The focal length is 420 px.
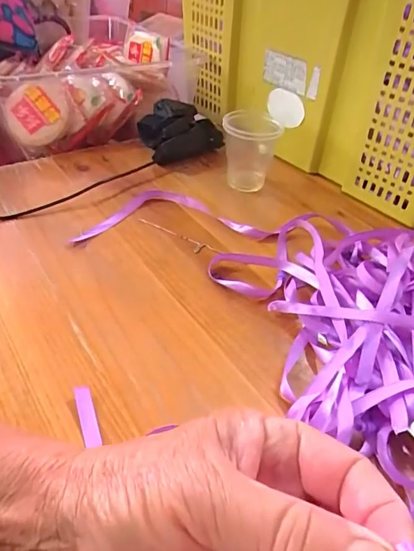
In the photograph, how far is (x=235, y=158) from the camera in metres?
0.529

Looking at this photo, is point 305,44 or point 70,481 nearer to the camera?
point 70,481

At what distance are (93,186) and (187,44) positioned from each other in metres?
0.362

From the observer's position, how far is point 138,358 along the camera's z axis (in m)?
0.310

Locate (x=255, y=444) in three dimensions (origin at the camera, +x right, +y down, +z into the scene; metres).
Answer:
(0.018, 0.063, 0.158)

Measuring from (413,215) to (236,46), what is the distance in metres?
0.334

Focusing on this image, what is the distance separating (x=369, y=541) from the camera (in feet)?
0.391

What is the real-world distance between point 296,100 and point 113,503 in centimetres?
51.3

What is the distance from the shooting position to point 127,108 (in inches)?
23.07

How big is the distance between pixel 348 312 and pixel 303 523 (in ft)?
0.715

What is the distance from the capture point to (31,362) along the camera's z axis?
0.304 m

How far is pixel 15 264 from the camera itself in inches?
15.10

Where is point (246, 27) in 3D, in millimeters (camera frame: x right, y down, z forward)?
(52, -326, 555)

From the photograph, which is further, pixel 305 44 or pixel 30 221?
pixel 305 44

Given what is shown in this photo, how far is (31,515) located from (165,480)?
63 millimetres

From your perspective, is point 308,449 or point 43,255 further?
point 43,255

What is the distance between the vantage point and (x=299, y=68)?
51.3 cm

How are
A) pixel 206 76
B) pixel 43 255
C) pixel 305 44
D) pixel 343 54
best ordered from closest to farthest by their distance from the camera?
1. pixel 43 255
2. pixel 343 54
3. pixel 305 44
4. pixel 206 76

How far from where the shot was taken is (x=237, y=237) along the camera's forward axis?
17.03 inches

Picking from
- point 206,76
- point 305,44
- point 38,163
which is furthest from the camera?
point 206,76

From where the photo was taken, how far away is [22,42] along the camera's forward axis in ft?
2.156

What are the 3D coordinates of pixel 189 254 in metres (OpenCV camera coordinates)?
(-0.016, -0.020, 0.403)

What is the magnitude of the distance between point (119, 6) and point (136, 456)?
179.8 cm
